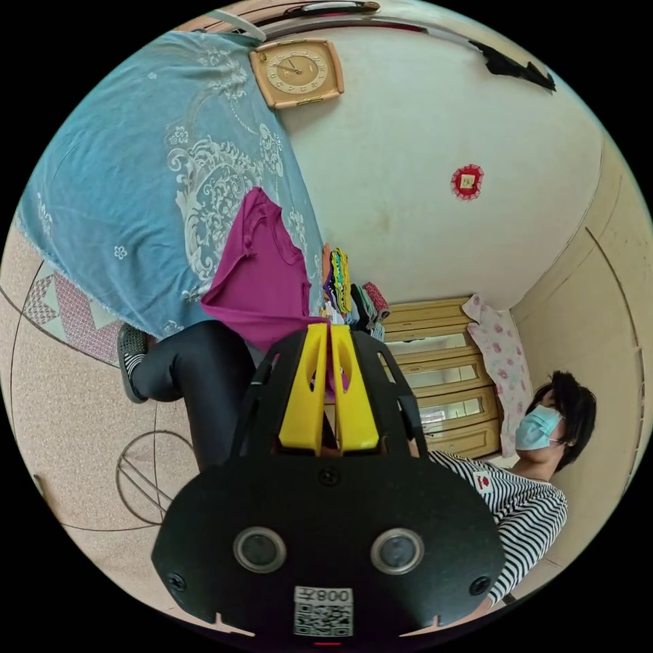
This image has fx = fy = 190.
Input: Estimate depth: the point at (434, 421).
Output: Estimated at 80.5 in.
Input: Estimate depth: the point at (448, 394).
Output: Estimated at 83.3 in.
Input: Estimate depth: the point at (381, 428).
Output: Estimated at 2.5 in.
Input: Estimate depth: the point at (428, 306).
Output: Estimated at 101.3 in.
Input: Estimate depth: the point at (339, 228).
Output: Estimated at 62.1 in.
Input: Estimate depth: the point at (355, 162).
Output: Estimated at 40.1 in.
